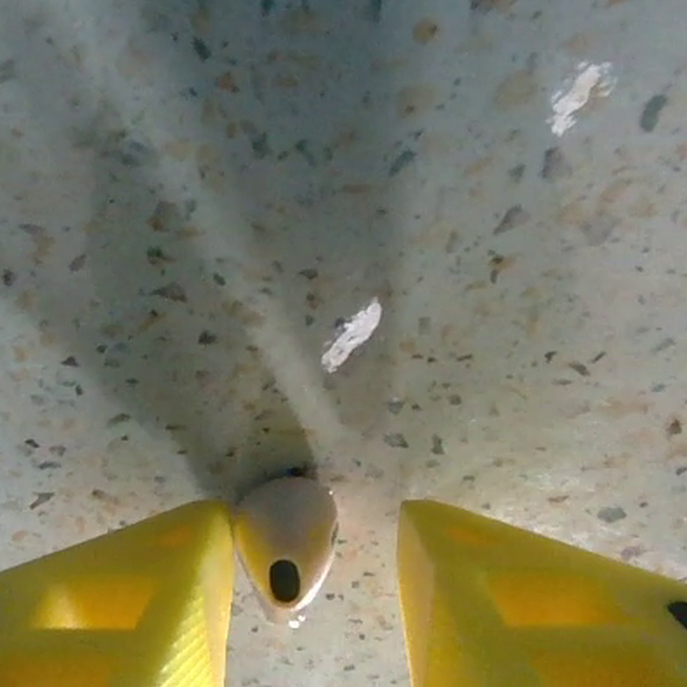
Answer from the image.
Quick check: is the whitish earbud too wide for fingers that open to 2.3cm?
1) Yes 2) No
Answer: 2
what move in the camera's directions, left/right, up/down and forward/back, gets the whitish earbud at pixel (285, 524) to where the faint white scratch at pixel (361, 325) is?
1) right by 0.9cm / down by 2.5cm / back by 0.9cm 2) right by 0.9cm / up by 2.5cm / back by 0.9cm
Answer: 2
